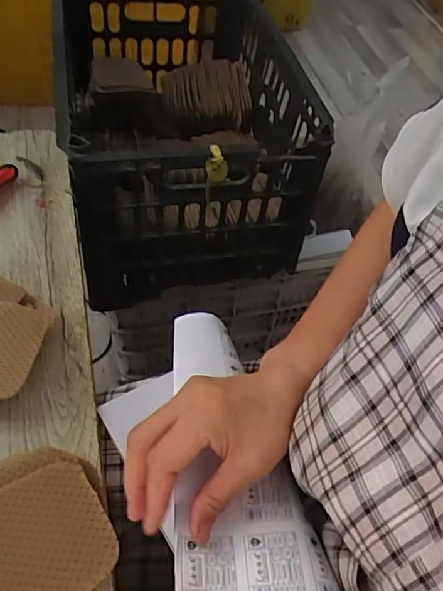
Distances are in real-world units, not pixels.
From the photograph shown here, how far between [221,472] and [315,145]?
422mm

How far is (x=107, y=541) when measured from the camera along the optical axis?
30.8 cm

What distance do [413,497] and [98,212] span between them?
0.491 m

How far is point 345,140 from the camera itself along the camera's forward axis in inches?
35.84

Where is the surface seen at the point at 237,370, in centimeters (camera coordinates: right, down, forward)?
(1.3, 6.1, 39.9)

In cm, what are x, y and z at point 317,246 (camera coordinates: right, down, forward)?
(16.7, -8.5, 85.6)

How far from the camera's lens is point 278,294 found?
0.887 metres

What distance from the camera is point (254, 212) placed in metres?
0.695

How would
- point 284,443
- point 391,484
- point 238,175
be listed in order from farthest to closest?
1. point 238,175
2. point 284,443
3. point 391,484

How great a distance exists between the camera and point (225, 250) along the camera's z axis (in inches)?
27.72

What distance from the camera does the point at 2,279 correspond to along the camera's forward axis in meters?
0.449

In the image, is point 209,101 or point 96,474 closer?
point 96,474

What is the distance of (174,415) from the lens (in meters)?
0.302

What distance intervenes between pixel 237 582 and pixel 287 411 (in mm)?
104

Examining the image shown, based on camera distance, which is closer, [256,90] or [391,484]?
[391,484]

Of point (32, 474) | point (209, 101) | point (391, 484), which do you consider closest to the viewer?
point (391, 484)

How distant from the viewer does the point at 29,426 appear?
0.378m

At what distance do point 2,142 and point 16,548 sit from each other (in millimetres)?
473

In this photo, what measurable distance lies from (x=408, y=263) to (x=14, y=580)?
295 mm

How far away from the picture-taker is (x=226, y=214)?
68.4cm

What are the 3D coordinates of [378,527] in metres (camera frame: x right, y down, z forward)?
(0.071, 0.106, 0.221)

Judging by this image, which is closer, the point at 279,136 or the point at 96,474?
the point at 96,474

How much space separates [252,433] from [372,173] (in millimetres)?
763
